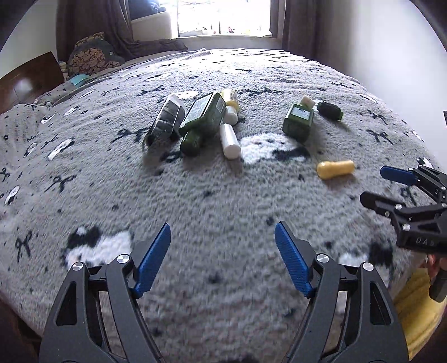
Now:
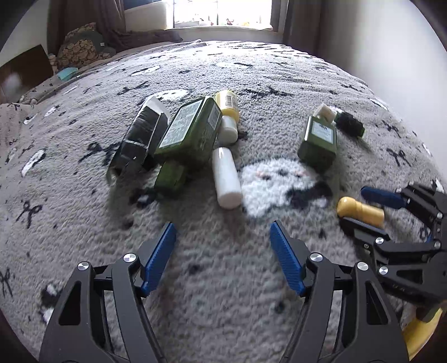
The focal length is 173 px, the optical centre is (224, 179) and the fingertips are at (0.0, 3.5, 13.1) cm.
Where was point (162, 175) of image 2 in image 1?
[186, 139]
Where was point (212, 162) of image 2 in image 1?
[219, 132]
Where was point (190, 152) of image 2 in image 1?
[205, 124]
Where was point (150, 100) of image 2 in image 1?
[171, 97]
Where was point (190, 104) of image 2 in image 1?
[202, 97]
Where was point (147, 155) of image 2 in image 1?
[172, 131]
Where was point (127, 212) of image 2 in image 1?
[159, 165]
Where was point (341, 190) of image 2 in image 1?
[318, 153]
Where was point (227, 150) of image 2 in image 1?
[230, 125]
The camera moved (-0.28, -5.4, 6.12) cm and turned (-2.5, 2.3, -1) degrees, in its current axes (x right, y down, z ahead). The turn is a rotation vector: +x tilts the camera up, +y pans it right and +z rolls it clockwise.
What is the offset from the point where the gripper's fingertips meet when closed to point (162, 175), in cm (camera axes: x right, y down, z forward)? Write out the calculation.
In image 1: (186, 139)
Lens distortion: small
Without the rotation = (186, 139) rotated by (2.5, -2.3, 1) degrees = (179, 130)
Parallax in y = 130 - 175 = -45 px
Pixels from centre = 130 - 179 = -49 px
Depth = (focal length * move down - pixels from centre * move ahead) / parallax = (173 * (-5.4) - (-49) * 6.12) / (-45) = (-934.2 - (-299.88)) / (-45) = -634.32 / (-45) = 14.1 cm
Right of the camera: about -5.3 cm
Down from the camera: about -0.4 cm
Offset = (right, down, depth) - fingertips = (-5.3, -0.4, 14.1) - (0.0, 3.5, 13.1) = (-5.3, -3.9, 1.0) cm
Would closing now pinch that exact spot? no
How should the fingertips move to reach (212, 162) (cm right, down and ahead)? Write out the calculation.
In image 1: (219, 132)
Lens distortion: too large to triangulate
Depth by eye: about 15.0 cm
Right of the camera = (x - centre x) * depth / focal length = (212 - 224) * 15.0 / 173 = -1.0 cm
Down from the camera = (y - centre y) * depth / focal length = (162 - 179) * 15.0 / 173 = -1.5 cm
Offset = (right, down, depth) - fingertips = (-1.0, -1.5, 15.0) - (0.0, 3.5, 13.1) = (-1.0, -5.0, 1.9) cm
Would closing now pinch that exact spot? no
